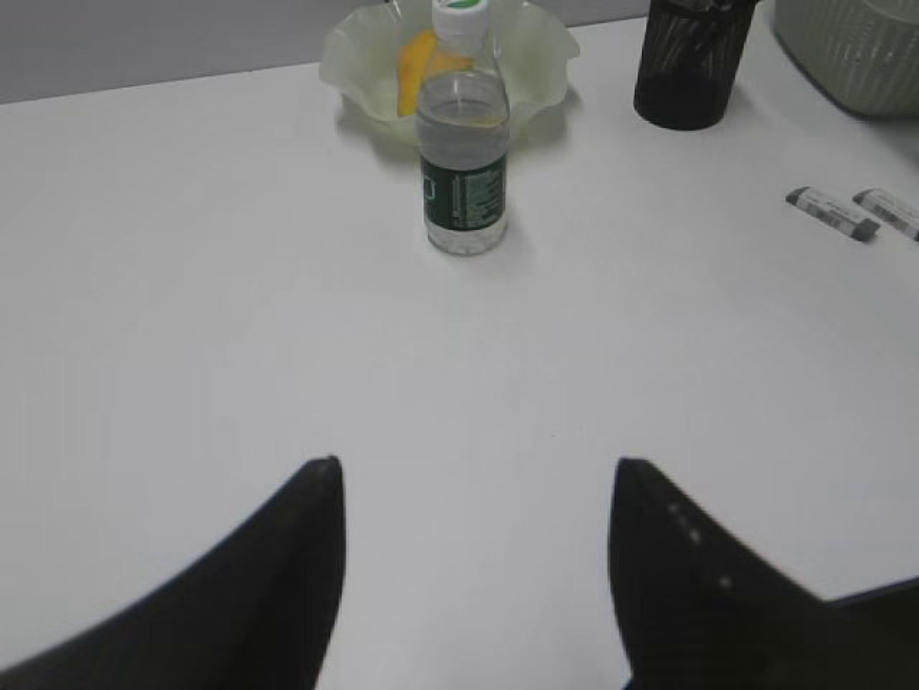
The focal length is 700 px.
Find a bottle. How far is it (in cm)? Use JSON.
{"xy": [464, 111], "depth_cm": 42.1}
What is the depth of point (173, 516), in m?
0.37
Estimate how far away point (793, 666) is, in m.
0.06
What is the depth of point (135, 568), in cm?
35.4
